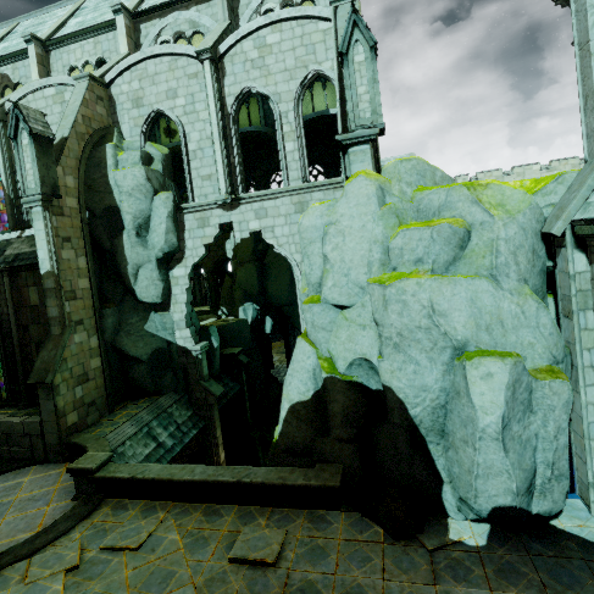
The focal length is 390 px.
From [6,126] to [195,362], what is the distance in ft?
51.5

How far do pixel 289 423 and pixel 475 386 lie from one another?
5553 millimetres

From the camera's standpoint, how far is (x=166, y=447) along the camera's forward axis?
1571cm

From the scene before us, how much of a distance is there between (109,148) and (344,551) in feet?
56.7

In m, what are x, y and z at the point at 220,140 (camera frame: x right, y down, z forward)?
(-3.31, -6.74, 16.16)

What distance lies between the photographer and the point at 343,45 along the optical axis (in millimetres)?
10677

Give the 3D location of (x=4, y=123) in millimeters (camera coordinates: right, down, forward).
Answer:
(-15045, -8929, 18636)

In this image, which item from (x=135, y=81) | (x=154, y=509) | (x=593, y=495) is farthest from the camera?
(x=135, y=81)

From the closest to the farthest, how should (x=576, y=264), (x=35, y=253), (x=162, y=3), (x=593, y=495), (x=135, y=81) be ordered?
(x=576, y=264), (x=593, y=495), (x=35, y=253), (x=135, y=81), (x=162, y=3)

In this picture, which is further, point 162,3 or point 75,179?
point 162,3

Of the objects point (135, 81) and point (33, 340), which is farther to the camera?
point (135, 81)

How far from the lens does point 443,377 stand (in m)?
8.64

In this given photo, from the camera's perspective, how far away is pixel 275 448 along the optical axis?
11.8 metres

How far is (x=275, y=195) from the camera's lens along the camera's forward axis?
1625cm

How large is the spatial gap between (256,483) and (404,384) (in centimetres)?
459

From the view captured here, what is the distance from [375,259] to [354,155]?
3.20 metres

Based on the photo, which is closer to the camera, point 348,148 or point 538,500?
point 538,500

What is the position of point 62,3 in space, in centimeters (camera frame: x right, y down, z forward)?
(-1667, -2097, 2550)

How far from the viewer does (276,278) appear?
100 feet

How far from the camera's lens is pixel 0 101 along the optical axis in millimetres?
18635

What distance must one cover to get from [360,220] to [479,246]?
2995mm

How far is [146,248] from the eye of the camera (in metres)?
17.0

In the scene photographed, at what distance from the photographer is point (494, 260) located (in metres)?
8.46
